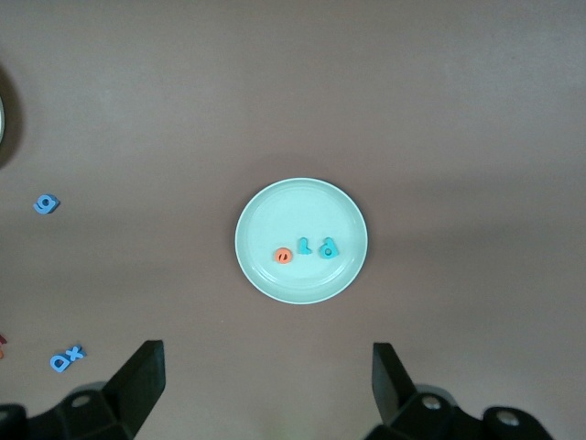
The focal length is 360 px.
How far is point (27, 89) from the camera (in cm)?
50.3
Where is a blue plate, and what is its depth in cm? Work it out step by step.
Pixel: (302, 215)
Edges: (235, 241), (367, 241)
Size in the image = 367 - 235 = 132 px
True size ≈ 19.9 cm
Distance = focal length × true size / size in the image = 360 × 19.9 / 132 = 54.3 cm
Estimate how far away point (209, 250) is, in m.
0.56
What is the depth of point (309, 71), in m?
0.49
